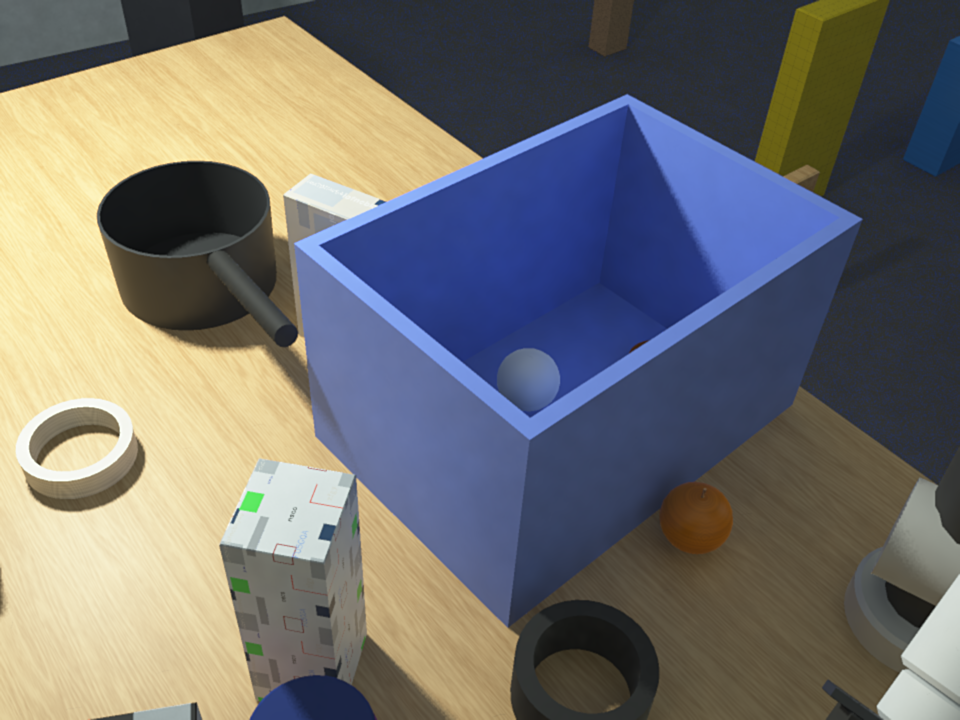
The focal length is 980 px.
The roll of tape at (83, 477) and the box at (296, 574) are 32.6 cm apart.
Edge to edge, the pot at (187, 226) spans 16.0 cm.
The estimated depth of the roll of tape at (83, 477) from the camera is 82.5 cm.
